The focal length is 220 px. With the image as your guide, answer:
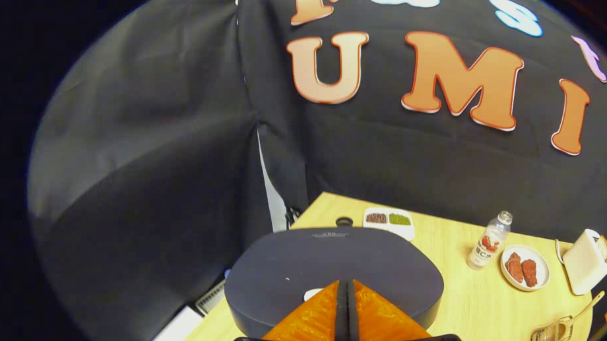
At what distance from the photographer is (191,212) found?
715mm

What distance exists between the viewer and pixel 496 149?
16.78 inches

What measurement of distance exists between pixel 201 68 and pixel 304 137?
1.801 feet

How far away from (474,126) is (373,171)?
39.5 cm

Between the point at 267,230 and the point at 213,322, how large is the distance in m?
0.939

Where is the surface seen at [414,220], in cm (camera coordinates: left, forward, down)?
(-35.6, 59.7, 18.0)

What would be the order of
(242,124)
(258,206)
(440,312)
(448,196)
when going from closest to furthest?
1. (440,312)
2. (448,196)
3. (242,124)
4. (258,206)

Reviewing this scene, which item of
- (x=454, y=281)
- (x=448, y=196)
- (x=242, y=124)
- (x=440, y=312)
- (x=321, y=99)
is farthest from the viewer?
(x=242, y=124)

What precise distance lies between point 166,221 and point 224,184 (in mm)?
318

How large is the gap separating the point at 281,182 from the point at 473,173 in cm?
87.1

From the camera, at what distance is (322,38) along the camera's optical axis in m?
0.609

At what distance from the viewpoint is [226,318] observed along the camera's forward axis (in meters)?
0.324

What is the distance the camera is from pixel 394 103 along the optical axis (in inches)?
22.49

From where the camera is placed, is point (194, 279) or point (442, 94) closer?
point (442, 94)

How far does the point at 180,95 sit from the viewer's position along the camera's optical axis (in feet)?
1.952

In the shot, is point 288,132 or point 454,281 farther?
point 288,132

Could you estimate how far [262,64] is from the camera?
791 millimetres

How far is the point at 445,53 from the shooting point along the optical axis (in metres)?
0.404

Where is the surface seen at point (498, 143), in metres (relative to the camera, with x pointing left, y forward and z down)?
(-0.555, 0.416, -0.118)

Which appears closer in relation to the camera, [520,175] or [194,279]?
[520,175]

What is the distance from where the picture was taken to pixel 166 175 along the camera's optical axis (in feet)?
1.935

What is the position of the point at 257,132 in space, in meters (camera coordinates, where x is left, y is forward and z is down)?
(0.218, 0.967, -0.202)

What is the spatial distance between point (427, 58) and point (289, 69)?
20.68 inches
